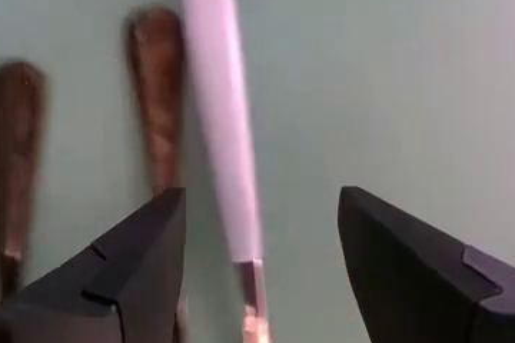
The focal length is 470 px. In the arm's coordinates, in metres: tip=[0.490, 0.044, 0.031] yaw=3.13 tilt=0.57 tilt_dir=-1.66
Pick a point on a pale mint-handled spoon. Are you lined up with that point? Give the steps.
Pale mint-handled spoon: at (221, 122)
Where the gripper would land: (262, 218)
Error right in the picture ≈ -0.012 m
Error up in the picture ≈ 0.026 m
Picture right, in the arm's axes = (cos(yaw), sin(yaw)) = (cos(3.13), sin(3.13)) = (-1.000, 0.012)
Picture up, in the arm's axes = (-sin(yaw), cos(yaw)) = (-0.012, -1.000)
Move = error right * picture right + error up * picture up = -0.012 * (-1.000, 0.012) + 0.026 * (-0.012, -1.000) = (0.012, -0.026) m
Goal = tip + move = (0.490, 0.044) + (0.012, -0.026) = (0.502, 0.018) m
Length of the move = sqrt(0.012^2 + (-0.026)^2) = 0.029 m
Lined up (within 0.02 m)? 0.029 >= 0.02, so no
